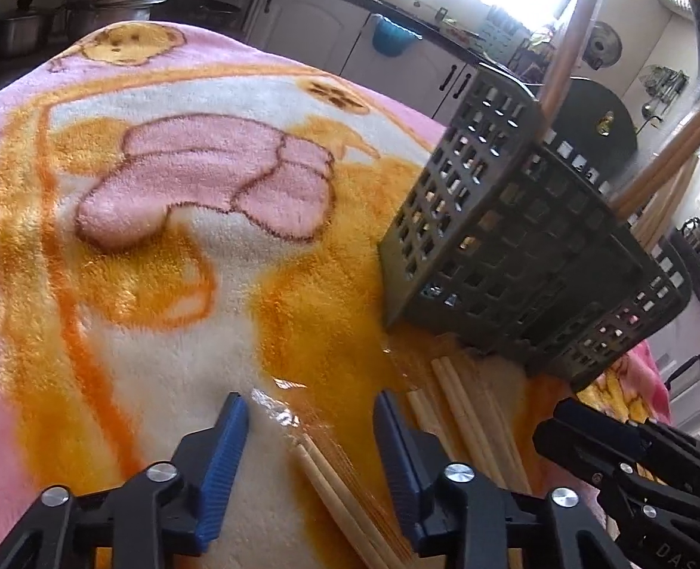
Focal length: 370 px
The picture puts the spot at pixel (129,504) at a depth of 0.055 m.
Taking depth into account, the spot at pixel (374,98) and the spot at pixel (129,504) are 0.520 m apart.
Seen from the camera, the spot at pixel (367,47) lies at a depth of 1.212 m.
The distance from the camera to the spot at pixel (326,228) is 0.200 m.
